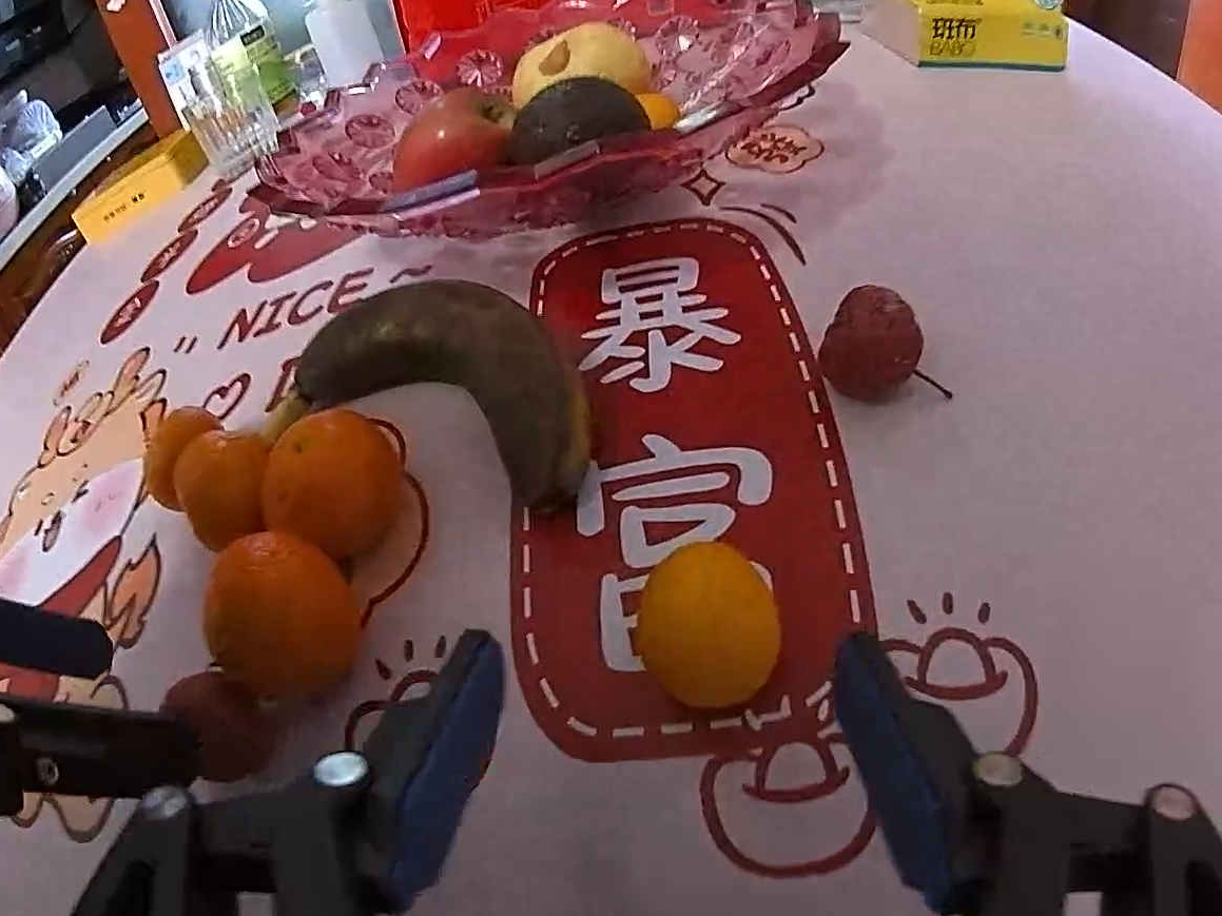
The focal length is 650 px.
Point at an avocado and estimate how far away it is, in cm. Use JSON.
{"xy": [580, 118], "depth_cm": 20.6}
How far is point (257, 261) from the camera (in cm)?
31.3
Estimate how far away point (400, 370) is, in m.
0.209
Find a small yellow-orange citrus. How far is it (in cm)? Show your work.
Pixel: (708, 624)
Opposite edges: (652, 569), (766, 684)
Span in the image = √((766 − 652)² + (684 − 569)²) = 162 px
True span ≈ 3.4 cm
Distance = focal length × true span ÷ span in the image = 650 × 3.4 ÷ 162 = 13.6 cm
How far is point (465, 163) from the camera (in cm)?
23.1
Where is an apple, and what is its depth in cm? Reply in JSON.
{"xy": [449, 137], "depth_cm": 23.0}
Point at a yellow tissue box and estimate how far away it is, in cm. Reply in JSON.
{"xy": [971, 16], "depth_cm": 31.8}
